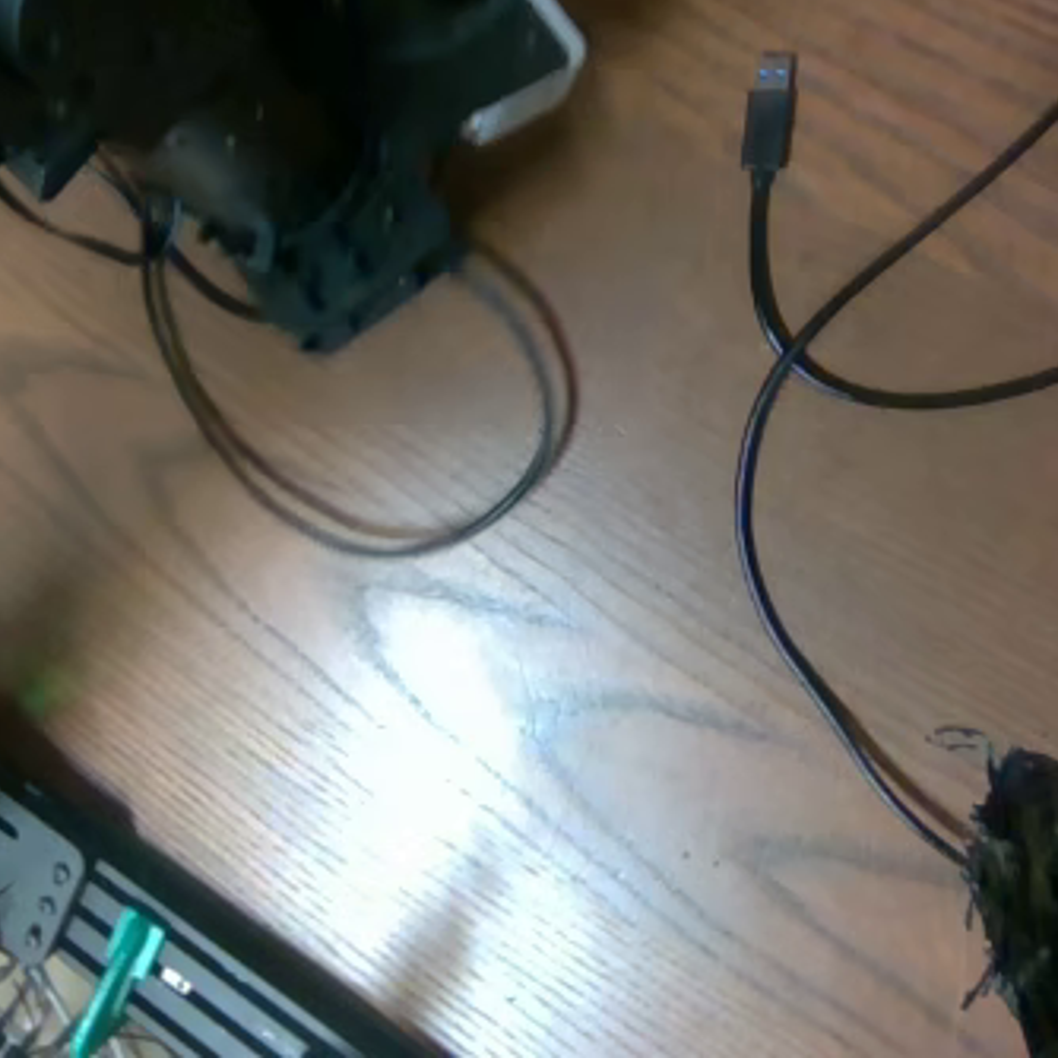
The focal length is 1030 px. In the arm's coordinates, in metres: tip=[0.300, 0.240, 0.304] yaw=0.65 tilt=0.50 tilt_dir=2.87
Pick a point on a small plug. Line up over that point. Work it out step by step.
Small plug: at (771, 102)
Going straight down, the gripper lands at: (703, 547)
Offset right in the image ≈ 0.023 m
Offset up in the image ≈ 0.162 m
Image right, in the arm's axes = (cos(yaw), sin(yaw)) = (cos(0.65), sin(0.65)) = (0.796, 0.605)
Image up, in the arm's axes = (-sin(yaw), cos(yaw)) = (-0.605, 0.796)
Move = offset right × image right + offset up × image up = 0.023 × (0.796, 0.605) + 0.162 × (-0.605, 0.796) = (-0.080, 0.143) m
New position = tip + move = (0.300, 0.240) + (-0.080, 0.143) = (0.220, 0.383) m
Distance to move = √((-0.080)² + 0.143²) = 0.164 m
Lined up already (within 0.02 m)? 0.164 ≥ 0.02, so no
